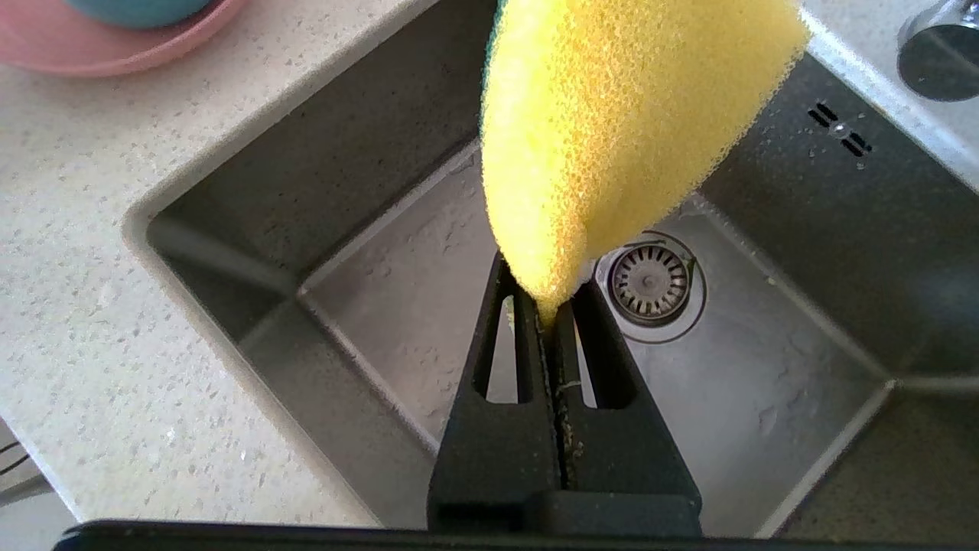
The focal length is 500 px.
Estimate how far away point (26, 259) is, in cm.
27.7
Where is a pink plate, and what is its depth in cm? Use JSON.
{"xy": [56, 43], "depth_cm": 28.5}
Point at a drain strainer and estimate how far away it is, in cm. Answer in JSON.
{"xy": [651, 272], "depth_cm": 52.4}
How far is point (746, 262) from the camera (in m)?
0.52
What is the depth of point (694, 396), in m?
0.49
